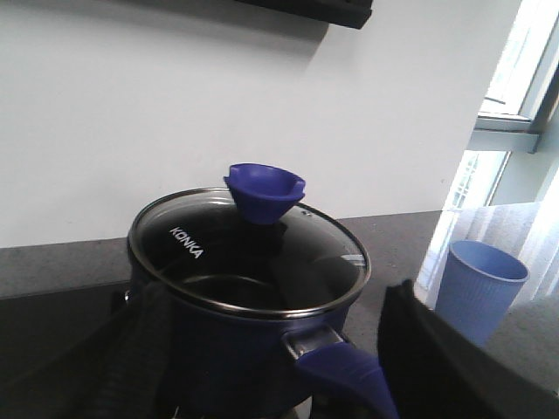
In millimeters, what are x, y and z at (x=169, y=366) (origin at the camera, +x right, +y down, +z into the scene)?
(-67, 105, 263)

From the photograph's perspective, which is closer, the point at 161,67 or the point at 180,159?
the point at 161,67

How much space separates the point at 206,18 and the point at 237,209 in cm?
27.4

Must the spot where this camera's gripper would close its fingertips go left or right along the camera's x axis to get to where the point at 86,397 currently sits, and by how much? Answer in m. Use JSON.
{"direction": "left", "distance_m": 0.028}

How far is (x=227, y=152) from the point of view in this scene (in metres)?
0.571

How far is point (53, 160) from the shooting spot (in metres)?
0.469

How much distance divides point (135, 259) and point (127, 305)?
0.177 metres

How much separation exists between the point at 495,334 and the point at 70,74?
555mm

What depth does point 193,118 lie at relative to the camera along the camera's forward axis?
529mm

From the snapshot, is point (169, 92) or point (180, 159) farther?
point (180, 159)

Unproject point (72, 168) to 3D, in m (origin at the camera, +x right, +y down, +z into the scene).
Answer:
(-0.230, -0.027, 0.483)

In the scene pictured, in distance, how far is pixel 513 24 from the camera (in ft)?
2.432

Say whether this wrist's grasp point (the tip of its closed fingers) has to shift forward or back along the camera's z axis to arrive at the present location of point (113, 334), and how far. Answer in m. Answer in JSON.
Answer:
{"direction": "back", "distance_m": 0.034}

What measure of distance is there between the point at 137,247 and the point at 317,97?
1.323 feet

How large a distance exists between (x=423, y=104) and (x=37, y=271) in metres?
0.601

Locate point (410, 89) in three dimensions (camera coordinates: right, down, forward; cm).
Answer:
(20.6, -16.3, 68.6)

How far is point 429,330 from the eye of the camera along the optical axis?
8.9 centimetres

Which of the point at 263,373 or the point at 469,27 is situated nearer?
the point at 263,373

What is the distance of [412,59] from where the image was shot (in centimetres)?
66.4

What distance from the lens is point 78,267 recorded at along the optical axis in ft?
1.562

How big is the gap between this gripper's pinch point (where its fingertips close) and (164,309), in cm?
3.0

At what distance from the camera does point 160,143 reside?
0.520m

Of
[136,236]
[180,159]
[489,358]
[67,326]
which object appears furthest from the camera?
[180,159]

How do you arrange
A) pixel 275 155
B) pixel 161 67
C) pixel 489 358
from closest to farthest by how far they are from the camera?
pixel 489 358 → pixel 161 67 → pixel 275 155

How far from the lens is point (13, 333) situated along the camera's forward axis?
0.378 m

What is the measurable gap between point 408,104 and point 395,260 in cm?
25.5

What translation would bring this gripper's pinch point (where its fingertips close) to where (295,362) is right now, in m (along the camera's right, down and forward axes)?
(0.009, 0.060, 0.118)
